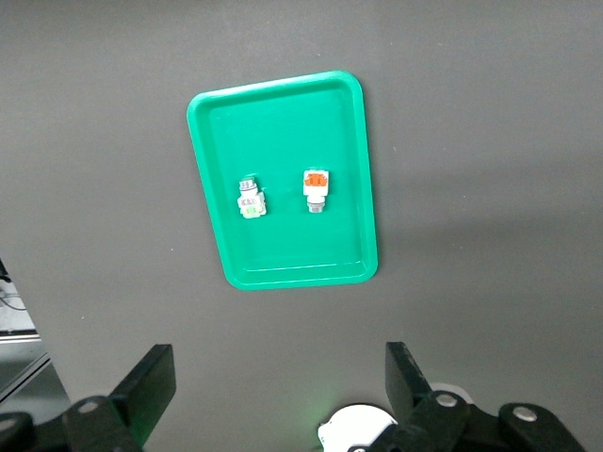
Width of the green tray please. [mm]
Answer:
I'd put it at 264 mm.
